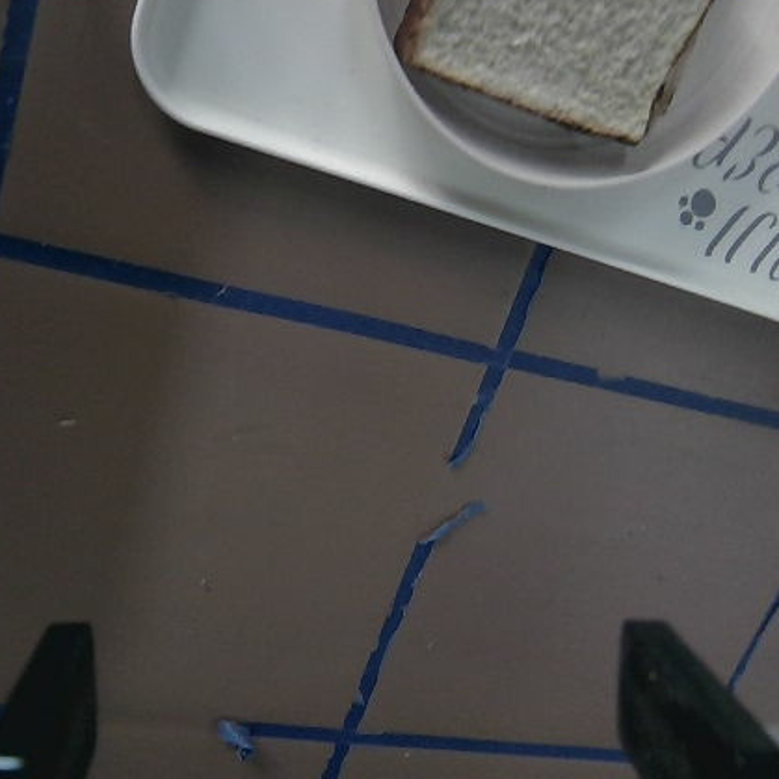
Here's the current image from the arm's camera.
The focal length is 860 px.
To aim the arm at the bread, jog it 0.091 metres right and 0.163 metres up.
Along where the gripper points, the separation between its tips and the bread is 0.185 metres.
